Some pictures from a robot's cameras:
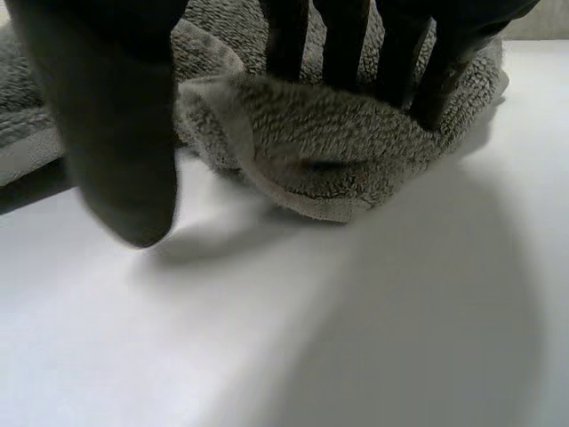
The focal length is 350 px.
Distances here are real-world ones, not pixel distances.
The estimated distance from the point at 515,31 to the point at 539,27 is 28 mm.
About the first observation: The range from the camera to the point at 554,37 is 487 mm.
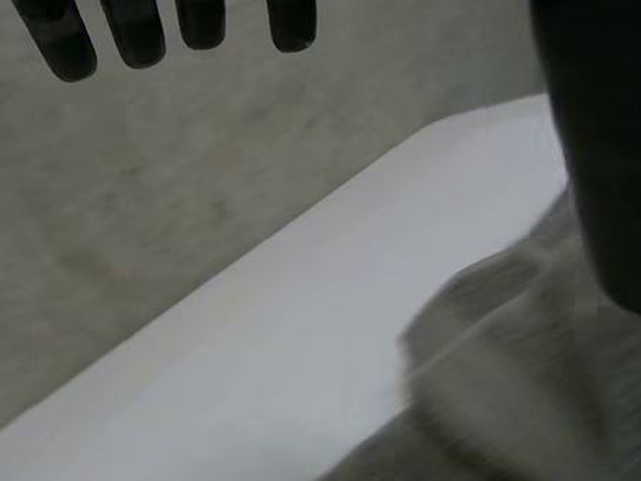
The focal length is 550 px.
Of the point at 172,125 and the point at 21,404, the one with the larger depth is the point at 172,125.
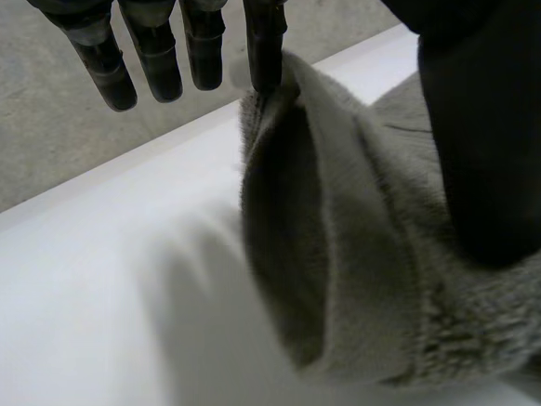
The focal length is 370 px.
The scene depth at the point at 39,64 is 540 mm.
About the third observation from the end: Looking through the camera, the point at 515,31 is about 510 mm away.
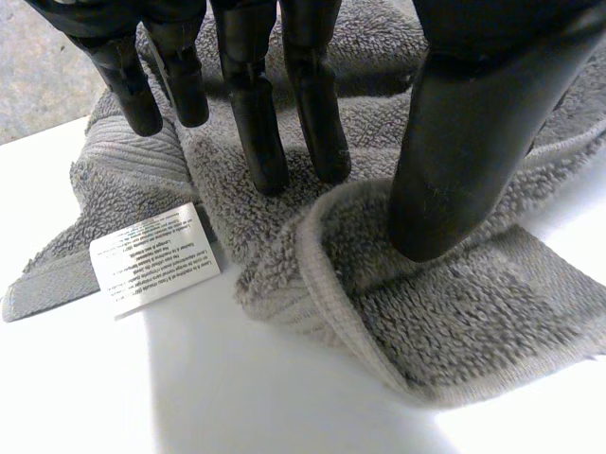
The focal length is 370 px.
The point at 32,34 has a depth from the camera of 536 mm.
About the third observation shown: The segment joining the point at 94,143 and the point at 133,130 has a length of 65 mm.
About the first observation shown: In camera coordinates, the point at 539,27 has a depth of 492 mm.
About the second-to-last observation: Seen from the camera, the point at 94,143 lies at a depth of 599 mm.
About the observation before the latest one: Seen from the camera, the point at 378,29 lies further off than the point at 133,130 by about 193 mm.
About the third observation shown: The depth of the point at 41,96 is 551 mm.
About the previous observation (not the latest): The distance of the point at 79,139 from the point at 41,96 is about 80 mm.
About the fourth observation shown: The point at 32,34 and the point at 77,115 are 120 mm apart.
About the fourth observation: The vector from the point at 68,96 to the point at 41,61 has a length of 56 mm.
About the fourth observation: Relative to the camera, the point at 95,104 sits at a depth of 604 mm.
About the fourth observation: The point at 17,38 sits 531 mm from the camera.
